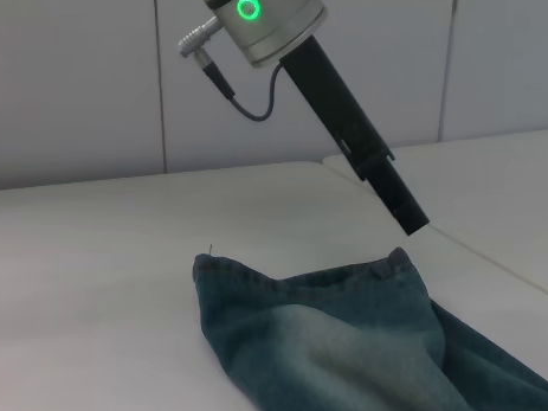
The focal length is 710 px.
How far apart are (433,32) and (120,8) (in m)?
0.408

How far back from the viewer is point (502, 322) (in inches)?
20.91

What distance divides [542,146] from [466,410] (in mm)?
732

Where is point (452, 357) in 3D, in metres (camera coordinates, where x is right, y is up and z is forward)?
(0.115, -0.097, 0.455)

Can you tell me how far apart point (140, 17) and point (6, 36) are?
5.49 inches

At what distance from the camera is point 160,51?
32.51 inches

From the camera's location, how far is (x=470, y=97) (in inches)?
39.88

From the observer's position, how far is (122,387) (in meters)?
0.448

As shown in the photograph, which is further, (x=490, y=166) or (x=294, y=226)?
(x=490, y=166)

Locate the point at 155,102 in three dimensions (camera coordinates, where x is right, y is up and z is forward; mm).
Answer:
(-137, 119, 844)

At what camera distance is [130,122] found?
2.761 feet

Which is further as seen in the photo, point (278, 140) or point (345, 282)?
point (278, 140)

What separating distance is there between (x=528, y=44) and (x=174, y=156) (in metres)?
0.527

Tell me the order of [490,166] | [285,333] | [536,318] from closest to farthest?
[285,333] → [536,318] → [490,166]

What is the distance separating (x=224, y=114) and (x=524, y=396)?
560mm

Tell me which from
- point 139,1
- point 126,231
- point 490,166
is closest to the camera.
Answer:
point 126,231

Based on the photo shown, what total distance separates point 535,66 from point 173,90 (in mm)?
533

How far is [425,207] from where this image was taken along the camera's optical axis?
0.765 meters

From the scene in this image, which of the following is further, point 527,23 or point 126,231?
point 527,23

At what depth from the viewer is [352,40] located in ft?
2.990

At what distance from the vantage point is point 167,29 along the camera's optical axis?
82.0 cm

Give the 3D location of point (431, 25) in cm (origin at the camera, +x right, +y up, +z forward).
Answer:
(20.6, 23.5, 94.8)

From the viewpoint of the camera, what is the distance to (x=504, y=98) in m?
1.037
